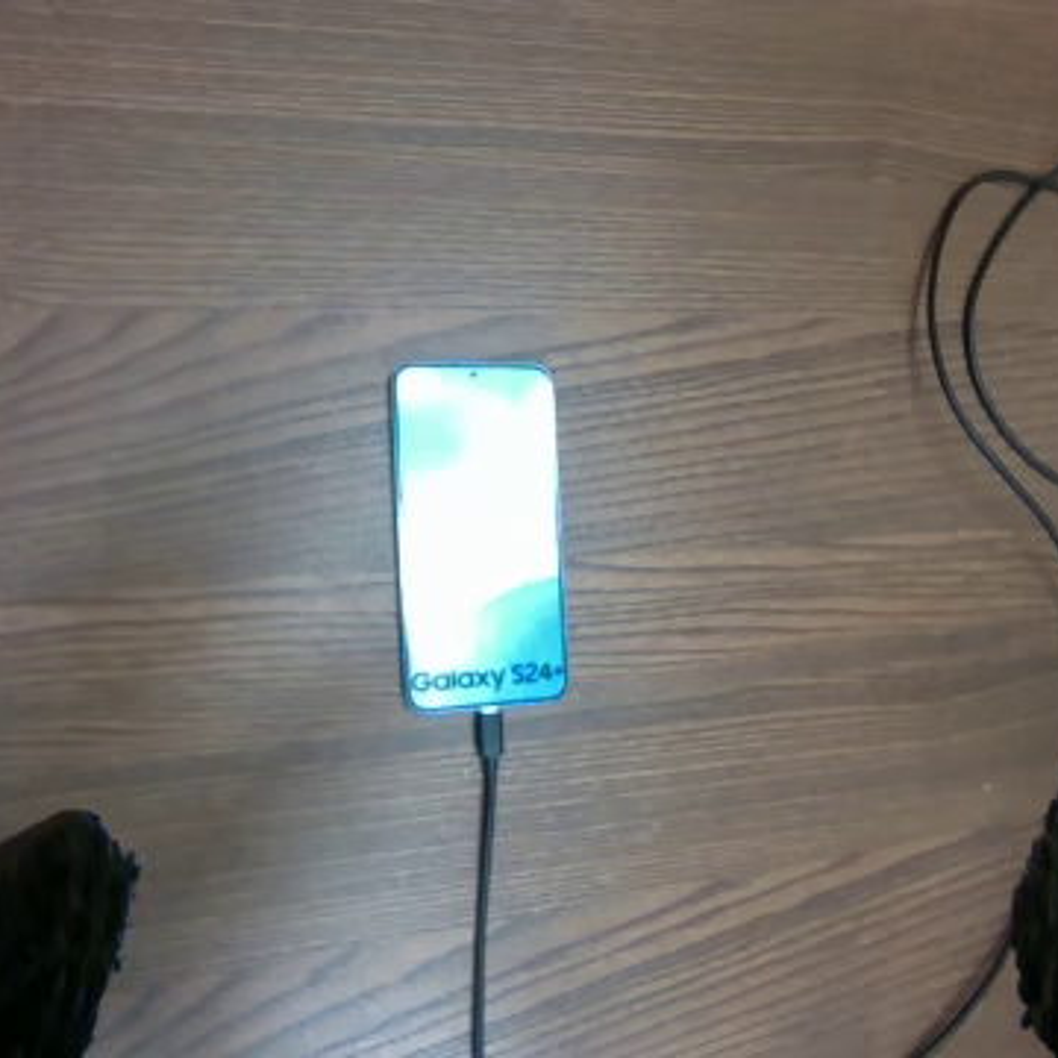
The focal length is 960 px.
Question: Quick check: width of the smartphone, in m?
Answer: 0.077 meters

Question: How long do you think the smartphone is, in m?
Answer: 0.158 meters

